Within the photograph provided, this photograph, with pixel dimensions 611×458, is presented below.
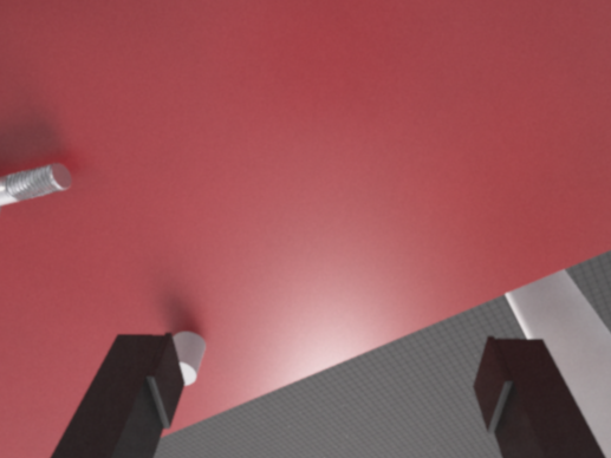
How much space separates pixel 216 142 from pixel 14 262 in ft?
0.569

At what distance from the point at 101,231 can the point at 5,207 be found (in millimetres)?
58

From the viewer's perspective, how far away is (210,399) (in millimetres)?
378

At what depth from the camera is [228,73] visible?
9.12 inches

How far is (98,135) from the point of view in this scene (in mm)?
254

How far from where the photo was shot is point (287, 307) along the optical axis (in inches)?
12.50

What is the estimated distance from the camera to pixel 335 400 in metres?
1.653

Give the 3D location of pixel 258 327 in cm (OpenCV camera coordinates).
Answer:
(-3.5, 7.4, 33.0)

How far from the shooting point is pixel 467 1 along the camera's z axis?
20.7cm

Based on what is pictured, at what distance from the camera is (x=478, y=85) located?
22.7cm

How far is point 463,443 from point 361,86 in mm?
1905

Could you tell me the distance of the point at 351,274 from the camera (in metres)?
0.298

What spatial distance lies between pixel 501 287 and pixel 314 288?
12.9 centimetres

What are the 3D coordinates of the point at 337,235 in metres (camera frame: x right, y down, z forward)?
(0.021, 0.004, 0.282)

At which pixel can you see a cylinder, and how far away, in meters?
(189, 353), 0.321 meters
